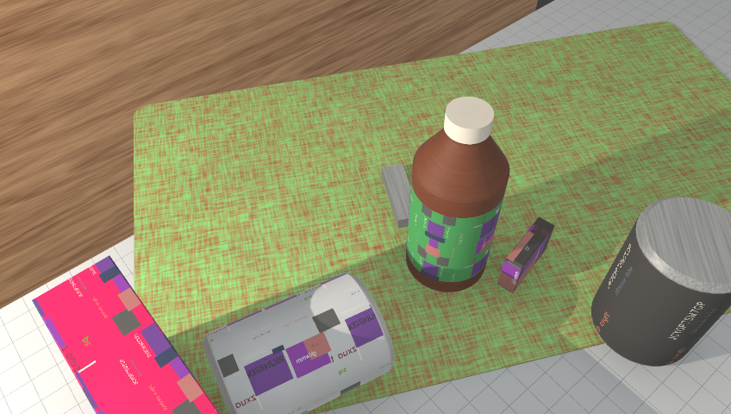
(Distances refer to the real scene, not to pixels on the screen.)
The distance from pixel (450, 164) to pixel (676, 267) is 0.148 m.
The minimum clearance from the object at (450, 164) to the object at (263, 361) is 0.057 m.
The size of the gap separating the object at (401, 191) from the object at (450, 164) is 0.007 m.
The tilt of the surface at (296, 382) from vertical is 39 degrees.
